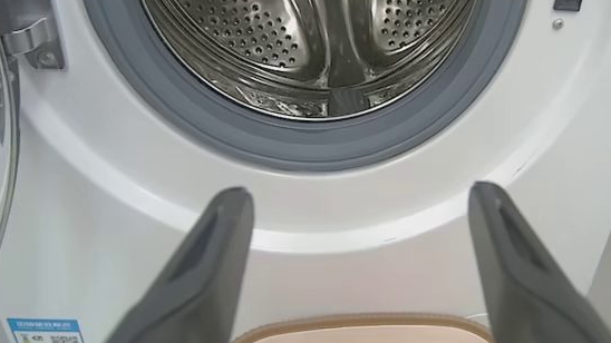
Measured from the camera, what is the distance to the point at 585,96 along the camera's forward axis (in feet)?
1.35

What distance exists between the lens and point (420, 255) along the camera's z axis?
19.98 inches

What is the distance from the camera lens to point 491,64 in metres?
0.42

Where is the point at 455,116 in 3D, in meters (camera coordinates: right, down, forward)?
(0.128, -0.045, 0.445)

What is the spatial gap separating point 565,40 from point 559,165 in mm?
111

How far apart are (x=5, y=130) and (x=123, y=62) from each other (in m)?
0.16

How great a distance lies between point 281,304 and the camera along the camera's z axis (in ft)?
1.79

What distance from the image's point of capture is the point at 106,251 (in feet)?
1.68

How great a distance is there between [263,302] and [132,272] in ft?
0.41

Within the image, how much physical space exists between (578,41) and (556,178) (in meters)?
0.12

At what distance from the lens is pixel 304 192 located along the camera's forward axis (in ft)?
1.63

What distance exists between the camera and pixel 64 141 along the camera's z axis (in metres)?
0.46

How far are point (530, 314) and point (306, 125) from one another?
430 mm

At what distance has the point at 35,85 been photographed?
17.25 inches

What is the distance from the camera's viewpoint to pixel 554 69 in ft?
1.38

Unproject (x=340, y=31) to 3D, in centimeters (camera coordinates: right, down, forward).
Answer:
(5.0, -19.6, 74.4)

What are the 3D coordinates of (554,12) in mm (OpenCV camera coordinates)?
(197, -124, 394)

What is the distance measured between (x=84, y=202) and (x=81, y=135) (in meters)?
0.06
